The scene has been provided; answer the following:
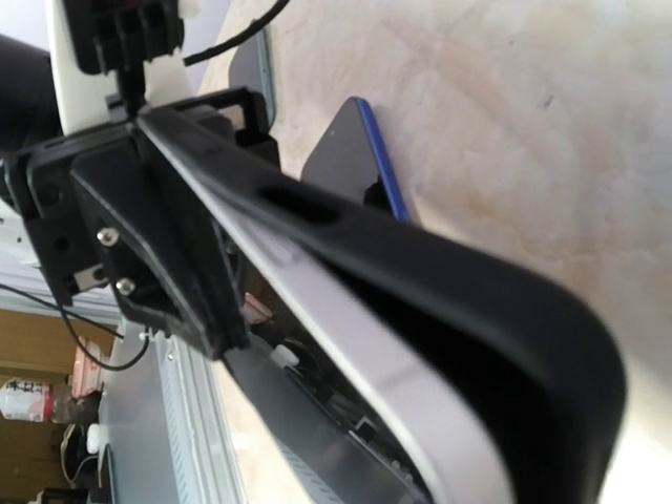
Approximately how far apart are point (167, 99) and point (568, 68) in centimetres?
14.8

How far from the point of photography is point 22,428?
4.962 meters

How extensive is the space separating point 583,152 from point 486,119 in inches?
2.03

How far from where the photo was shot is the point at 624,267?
144 mm

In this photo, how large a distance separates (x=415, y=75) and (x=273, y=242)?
0.668ft

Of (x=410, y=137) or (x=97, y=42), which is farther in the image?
(x=410, y=137)

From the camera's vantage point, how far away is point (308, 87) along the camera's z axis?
0.366 m

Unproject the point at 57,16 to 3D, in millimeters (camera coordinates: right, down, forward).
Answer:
(-87, -75, 151)

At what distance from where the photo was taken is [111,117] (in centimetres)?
18.9

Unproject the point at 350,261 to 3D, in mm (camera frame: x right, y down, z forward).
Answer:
(2, 1, 67)

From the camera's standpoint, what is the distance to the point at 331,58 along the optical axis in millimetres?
342

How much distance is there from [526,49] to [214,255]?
5.57 inches

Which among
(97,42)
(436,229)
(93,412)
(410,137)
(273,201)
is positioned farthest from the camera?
(93,412)

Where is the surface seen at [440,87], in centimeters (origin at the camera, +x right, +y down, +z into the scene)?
(5.0, -7.5, 23.6)

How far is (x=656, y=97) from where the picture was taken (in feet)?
0.465

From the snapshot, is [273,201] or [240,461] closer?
[273,201]

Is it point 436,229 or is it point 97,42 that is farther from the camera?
point 436,229

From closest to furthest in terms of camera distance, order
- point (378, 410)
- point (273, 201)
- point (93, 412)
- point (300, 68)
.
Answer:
point (378, 410) → point (273, 201) → point (300, 68) → point (93, 412)

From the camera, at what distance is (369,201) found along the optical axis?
0.831ft

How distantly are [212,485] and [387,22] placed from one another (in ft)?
1.142

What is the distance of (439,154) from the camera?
229 millimetres

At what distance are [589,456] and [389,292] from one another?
0.094ft

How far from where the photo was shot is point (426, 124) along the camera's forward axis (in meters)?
0.240
